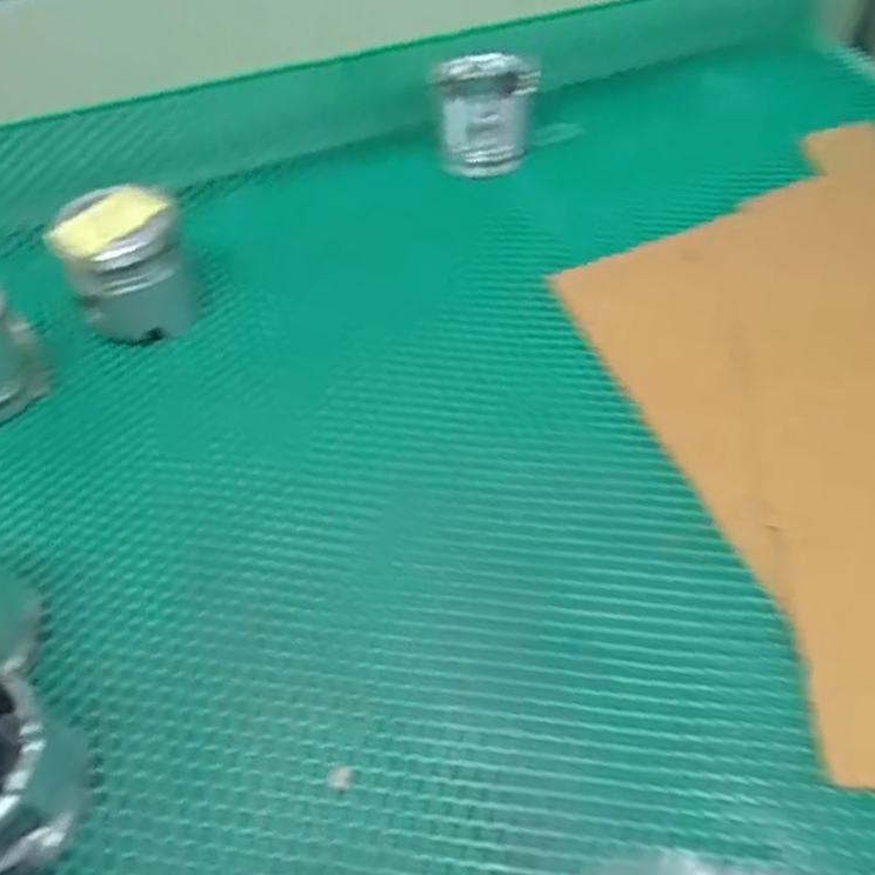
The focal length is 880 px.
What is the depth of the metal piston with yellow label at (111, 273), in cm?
71.5
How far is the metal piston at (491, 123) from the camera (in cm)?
86.1
